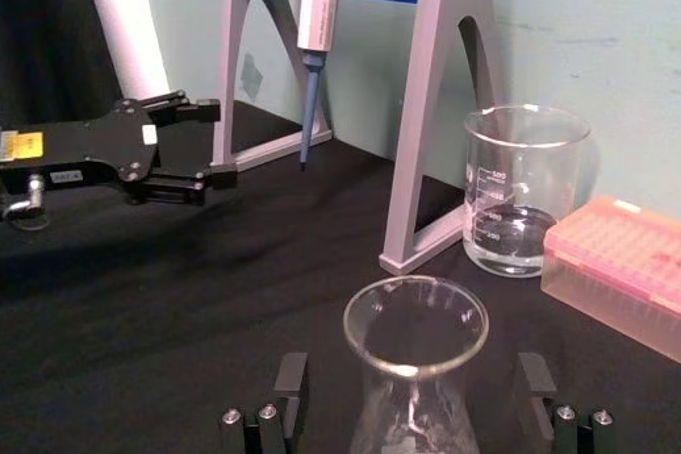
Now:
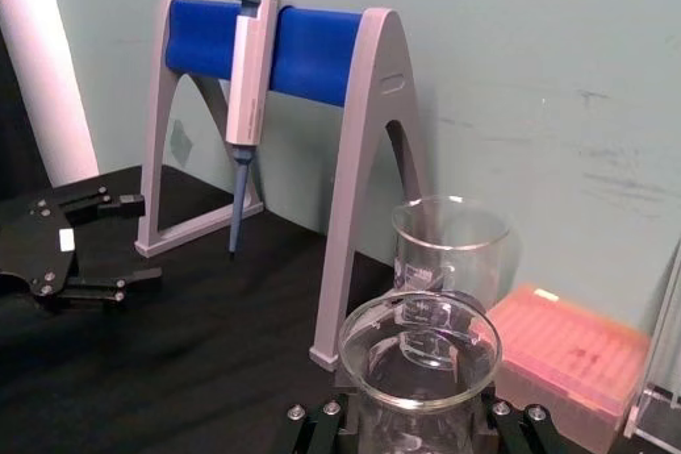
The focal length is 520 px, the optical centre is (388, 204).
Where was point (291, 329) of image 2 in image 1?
[360, 240]
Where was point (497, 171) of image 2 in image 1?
[577, 77]
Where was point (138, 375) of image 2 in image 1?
[216, 274]
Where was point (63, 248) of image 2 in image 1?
[147, 141]
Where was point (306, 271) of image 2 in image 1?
[375, 191]
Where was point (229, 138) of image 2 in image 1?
[300, 45]
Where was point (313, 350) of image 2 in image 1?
[383, 257]
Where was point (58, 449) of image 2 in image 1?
[146, 330]
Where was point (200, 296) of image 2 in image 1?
[272, 211]
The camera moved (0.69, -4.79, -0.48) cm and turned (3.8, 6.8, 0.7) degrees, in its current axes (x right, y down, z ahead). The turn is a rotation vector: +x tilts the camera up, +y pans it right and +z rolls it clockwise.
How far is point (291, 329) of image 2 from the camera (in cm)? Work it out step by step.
Match in image 1: (360, 240)
Lens distortion: small
With the camera's turn undone = (360, 240) rotated by (-3.8, -6.8, -0.7) degrees = (298, 276)
Disparity in y = 276 - 329 = -53 px
Pixels from centre = 276 - 204 = 72 px
Depth = (focal length · move down - pixels from centre · move ahead) / disparity = (520 · (-4.79) - 72 · (-0.48)) / (-53) = (-2490.8 - (-34.56)) / (-53) = -2456.24 / (-53) = 46.3 cm
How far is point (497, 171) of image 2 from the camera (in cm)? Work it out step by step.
Match in image 1: (577, 77)
Lens distortion: small
With the camera's turn undone = (577, 77) rotated by (-3.8, -6.8, -0.7) degrees = (506, 115)
Disparity in y = 115 - 171 = -56 px
Pixels from centre = 115 - 204 = -89 px
Depth = (focal length · move down - pixels from centre · move ahead) / disparity = (520 · (-4.79) - (-89) · (-0.48)) / (-56) = (-2490.8 - 42.72) / (-56) = -2533.52 / (-56) = 45.2 cm
